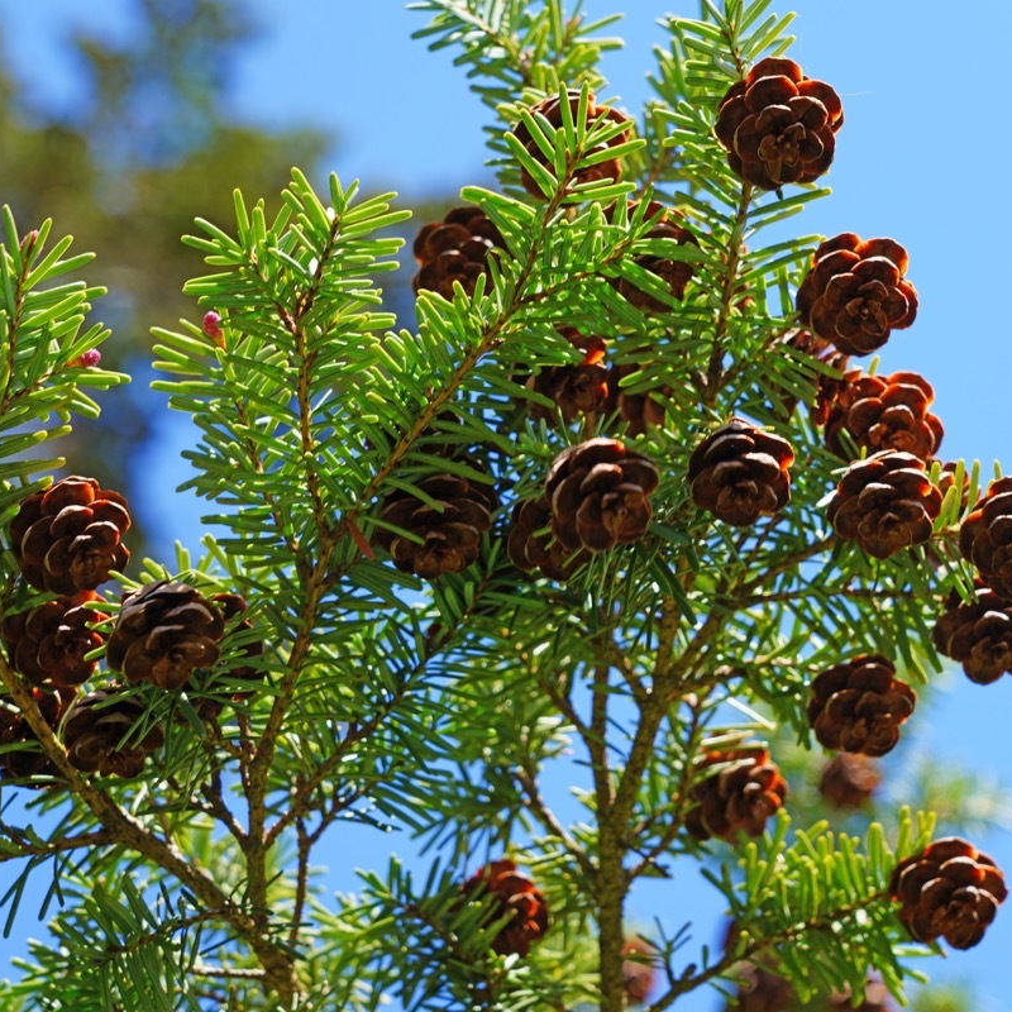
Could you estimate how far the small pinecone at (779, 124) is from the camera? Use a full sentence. Looking through the camera, the small pinecone at (779, 124) is about 32.3 centimetres away.
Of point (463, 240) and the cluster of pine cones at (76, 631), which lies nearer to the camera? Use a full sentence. Comparing how far point (463, 240) and the cluster of pine cones at (76, 631) are from the camera, the nearer is the cluster of pine cones at (76, 631).
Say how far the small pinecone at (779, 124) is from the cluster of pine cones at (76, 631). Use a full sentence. Taking depth into account, the small pinecone at (779, 124) and the cluster of pine cones at (76, 631) are 12.7 centimetres apart.
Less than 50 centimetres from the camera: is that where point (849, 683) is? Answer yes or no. Yes.
